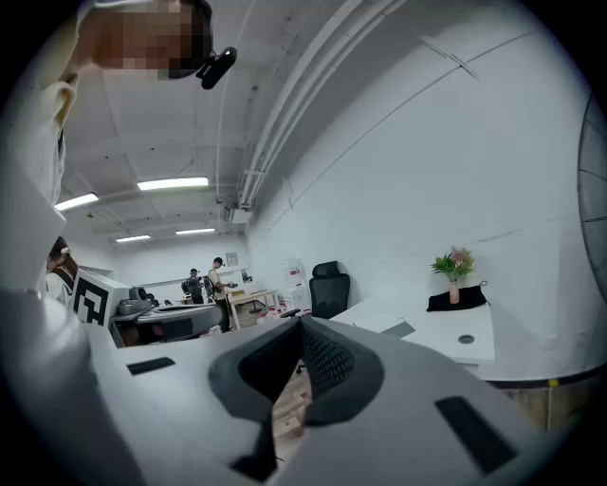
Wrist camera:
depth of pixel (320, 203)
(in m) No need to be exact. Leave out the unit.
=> 1.6
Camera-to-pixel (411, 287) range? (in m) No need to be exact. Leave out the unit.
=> 0.9
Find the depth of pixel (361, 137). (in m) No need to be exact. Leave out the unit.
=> 1.0
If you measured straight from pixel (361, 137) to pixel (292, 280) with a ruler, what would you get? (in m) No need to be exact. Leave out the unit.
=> 1.9
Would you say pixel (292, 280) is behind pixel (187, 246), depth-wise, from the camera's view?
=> No
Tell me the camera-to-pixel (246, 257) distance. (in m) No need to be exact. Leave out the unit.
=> 5.1
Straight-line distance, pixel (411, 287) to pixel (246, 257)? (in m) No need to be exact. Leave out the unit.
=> 5.1
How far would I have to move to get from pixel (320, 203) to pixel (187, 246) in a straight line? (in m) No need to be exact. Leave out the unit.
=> 5.0
